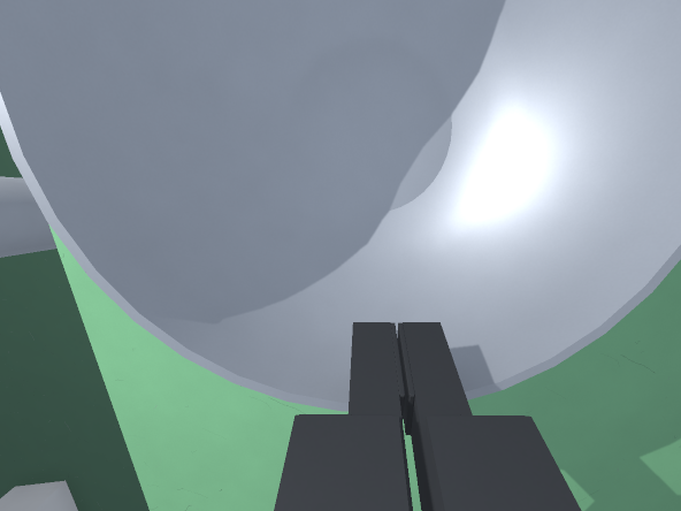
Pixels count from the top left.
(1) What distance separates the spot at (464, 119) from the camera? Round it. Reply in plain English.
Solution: Approximately 15cm.
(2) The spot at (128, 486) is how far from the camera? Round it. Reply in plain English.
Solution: Somewhere near 104cm.
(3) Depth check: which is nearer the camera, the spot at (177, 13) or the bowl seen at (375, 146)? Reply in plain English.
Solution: Should be the spot at (177, 13).
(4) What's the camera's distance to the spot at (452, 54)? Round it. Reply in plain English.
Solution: It's about 14cm away.
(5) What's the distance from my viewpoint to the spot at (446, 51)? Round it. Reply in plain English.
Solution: Depth: 14cm.
